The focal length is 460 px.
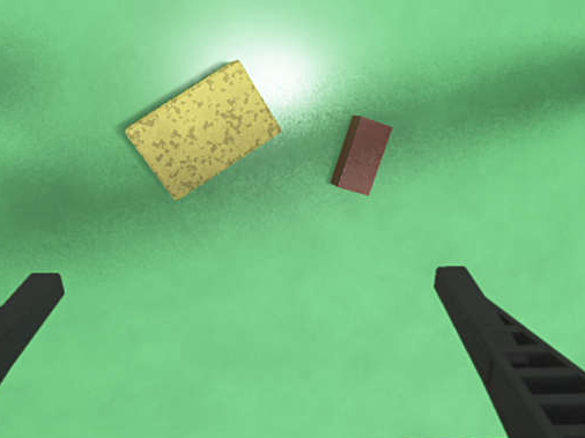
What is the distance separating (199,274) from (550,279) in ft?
1.135

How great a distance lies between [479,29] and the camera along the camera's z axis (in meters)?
0.374

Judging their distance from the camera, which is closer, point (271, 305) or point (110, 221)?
point (110, 221)

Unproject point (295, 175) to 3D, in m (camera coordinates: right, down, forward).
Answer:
(0.002, -0.035, 0.367)

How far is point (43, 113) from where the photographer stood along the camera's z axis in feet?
1.014

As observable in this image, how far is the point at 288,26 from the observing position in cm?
33.4

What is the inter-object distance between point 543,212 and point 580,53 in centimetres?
14.7

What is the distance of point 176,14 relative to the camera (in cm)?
31.3

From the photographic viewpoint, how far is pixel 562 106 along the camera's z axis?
0.415 metres

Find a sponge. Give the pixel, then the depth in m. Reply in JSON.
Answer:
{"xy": [204, 130], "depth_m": 0.306}

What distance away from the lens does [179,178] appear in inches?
12.25

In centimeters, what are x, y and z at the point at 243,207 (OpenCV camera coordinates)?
(-3.9, -0.9, 36.4)

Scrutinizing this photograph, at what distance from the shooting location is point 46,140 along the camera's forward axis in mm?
314

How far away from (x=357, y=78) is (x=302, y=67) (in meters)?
0.046

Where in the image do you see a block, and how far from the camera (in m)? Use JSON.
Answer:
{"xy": [361, 155], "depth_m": 0.358}

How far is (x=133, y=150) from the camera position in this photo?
331 millimetres

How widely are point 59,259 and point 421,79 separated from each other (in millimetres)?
313
